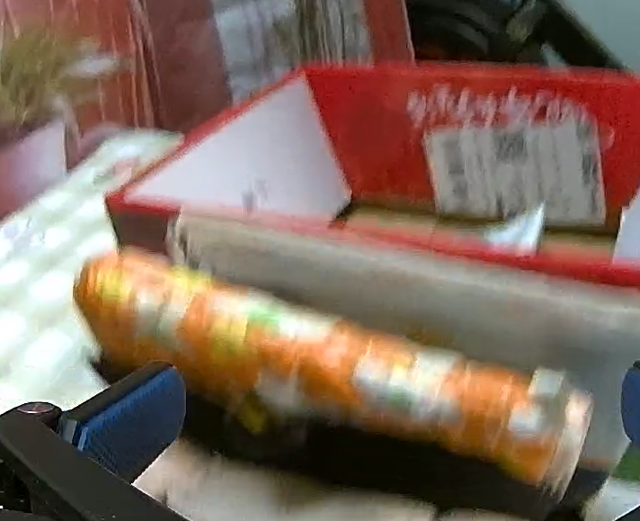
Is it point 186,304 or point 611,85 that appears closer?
point 186,304

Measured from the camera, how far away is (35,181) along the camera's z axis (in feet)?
2.51

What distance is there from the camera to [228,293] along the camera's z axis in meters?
0.23

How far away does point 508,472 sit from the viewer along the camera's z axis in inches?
8.69

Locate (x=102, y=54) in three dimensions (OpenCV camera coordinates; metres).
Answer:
(-0.276, -0.249, 0.781)

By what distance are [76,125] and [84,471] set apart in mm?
782

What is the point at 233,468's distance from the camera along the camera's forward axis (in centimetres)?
29.7

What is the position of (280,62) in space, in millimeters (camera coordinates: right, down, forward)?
(-64, -297, 988)

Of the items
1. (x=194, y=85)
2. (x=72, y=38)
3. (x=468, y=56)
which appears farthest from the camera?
(x=468, y=56)

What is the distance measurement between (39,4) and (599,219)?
644 mm

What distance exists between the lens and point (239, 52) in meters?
0.93

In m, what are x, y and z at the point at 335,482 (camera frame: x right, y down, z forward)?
(0.005, 0.090, 0.263)

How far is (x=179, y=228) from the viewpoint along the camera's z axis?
243 mm

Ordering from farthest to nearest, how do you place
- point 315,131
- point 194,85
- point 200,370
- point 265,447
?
point 194,85
point 315,131
point 265,447
point 200,370

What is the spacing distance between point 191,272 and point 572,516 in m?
0.17

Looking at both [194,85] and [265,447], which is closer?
[265,447]

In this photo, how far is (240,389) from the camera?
240 mm

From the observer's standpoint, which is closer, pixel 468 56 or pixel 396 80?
pixel 396 80

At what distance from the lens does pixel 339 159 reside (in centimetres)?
54.4

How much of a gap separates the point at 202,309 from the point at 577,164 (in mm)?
317

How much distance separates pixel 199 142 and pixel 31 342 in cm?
20.6

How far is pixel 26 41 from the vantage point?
0.70m
